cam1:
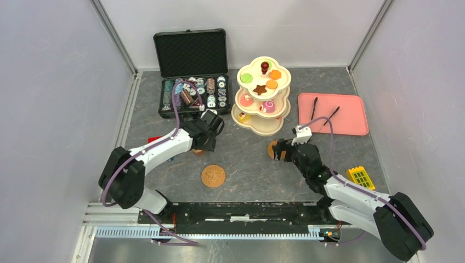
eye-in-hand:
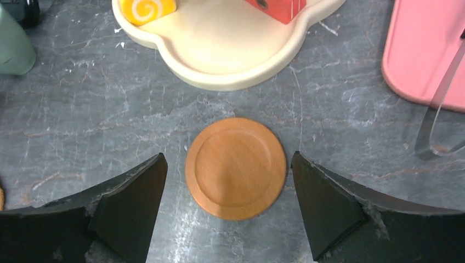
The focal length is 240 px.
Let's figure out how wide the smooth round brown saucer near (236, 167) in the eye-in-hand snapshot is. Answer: 9 cm.
